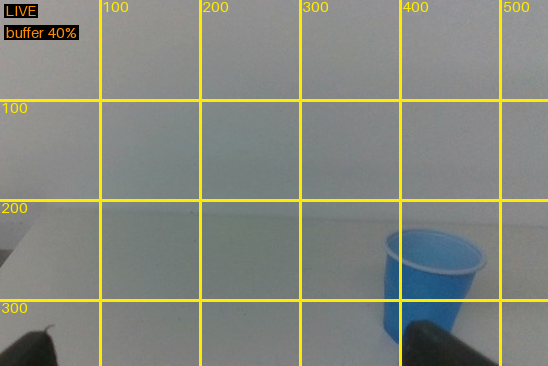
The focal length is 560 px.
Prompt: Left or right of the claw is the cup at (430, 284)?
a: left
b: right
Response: b

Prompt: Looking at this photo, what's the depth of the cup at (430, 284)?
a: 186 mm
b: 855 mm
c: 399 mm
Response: c

